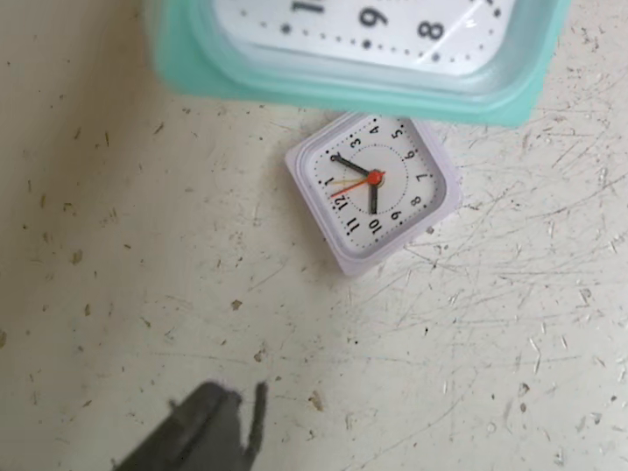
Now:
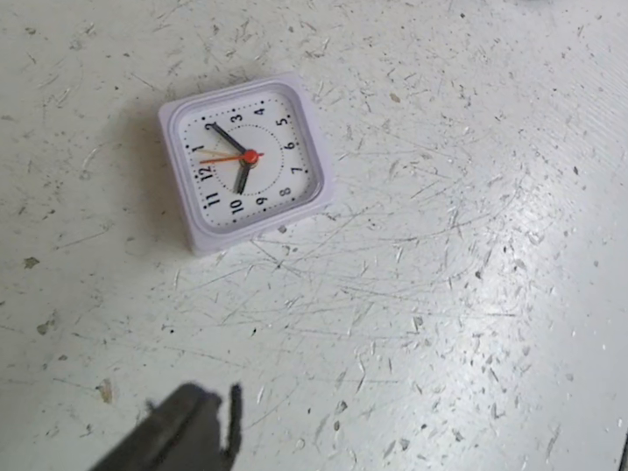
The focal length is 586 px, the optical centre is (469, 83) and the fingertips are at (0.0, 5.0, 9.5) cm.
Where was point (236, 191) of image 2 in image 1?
[371, 211]
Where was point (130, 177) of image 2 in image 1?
[290, 214]
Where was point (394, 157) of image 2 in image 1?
[524, 129]
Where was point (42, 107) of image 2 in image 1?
[211, 172]
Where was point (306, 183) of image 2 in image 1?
[433, 187]
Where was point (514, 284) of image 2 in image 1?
out of view
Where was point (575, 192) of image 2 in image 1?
out of view
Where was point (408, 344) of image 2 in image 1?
[580, 318]
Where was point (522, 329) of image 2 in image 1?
out of view
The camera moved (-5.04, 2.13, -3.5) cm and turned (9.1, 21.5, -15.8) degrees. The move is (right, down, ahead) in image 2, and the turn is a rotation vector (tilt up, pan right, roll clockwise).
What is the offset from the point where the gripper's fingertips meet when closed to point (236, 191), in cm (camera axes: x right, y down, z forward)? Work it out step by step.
Same point in image 1: (371, 211)
Lens distortion: small
With the camera's turn undone = (371, 211) rotated by (-9.1, -21.5, 15.8) degrees = (51, 270)
Parallax in x = 51 - 236 = -185 px
Pixels from centre = 51 - 469 = -418 px
Depth = (focal length · move right - pixels from centre · move ahead) / parallax = (586 · (-5.04) - (-418) · (-3.5)) / (-185) = (-2953.44 - 1463) / (-185) = -4416.44 / (-185) = 23.9 cm
Right of the camera ≈ -9.5 cm
Down from the camera ≈ 4.1 cm
From the fingertips = (right, down, depth) - fingertips = (-9.5, 4.1, 23.9) - (0.0, 5.0, 9.5) = (-9.5, -0.9, 14.4) cm
Would closing now pinch that exact spot? no
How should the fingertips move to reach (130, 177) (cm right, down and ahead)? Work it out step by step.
Same point in image 1: (290, 214)
Lens distortion: small
With the camera's turn undone = (290, 214) rotated by (-9.1, -21.5, 15.8) degrees = (-70, 254)
Parallax in x = -70 - 130 = -200 px
Pixels from centre = -70 - 469 = -539 px
Depth = (focal length · move right - pixels from centre · move ahead) / parallax = (586 · (-5.04) - (-539) · (-3.5)) / (-200) = (-2953.44 - 1886.5) / (-200) = -4839.94 / (-200) = 24.2 cm
Right of the camera ≈ -14.0 cm
Down from the camera ≈ 3.6 cm
From the fingertips = (right, down, depth) - fingertips = (-14.0, 3.6, 24.2) - (0.0, 5.0, 9.5) = (-14.0, -1.4, 14.7) cm
Would closing now pinch that exact spot? no
